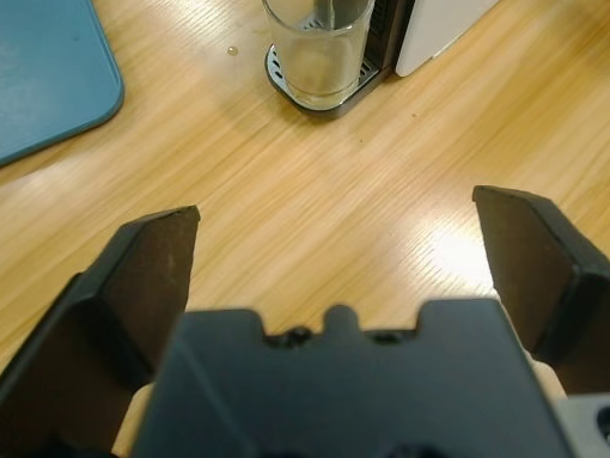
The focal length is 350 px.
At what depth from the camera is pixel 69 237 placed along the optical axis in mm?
308

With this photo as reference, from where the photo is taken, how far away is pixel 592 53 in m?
0.328

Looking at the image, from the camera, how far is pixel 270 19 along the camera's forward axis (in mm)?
233

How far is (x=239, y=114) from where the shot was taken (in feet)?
1.077

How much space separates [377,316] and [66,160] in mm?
296

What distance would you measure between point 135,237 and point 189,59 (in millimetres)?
305

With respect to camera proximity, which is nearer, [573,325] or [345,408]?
[345,408]

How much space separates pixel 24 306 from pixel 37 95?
0.611 ft

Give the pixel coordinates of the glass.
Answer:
[321, 25]

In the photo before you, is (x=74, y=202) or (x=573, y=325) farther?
(x=74, y=202)

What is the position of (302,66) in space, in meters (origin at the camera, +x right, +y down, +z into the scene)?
(-0.002, -0.116, 0.256)

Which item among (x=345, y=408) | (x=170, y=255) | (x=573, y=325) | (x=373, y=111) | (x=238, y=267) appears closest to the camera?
(x=345, y=408)

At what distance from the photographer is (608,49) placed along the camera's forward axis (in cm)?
32.8

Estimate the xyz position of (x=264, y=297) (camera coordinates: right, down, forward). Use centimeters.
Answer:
(-3.2, 5.5, 29.0)

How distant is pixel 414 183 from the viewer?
1.005 feet

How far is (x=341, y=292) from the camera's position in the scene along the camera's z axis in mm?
288

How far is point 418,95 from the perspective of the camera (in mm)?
326

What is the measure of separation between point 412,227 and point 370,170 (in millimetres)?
63
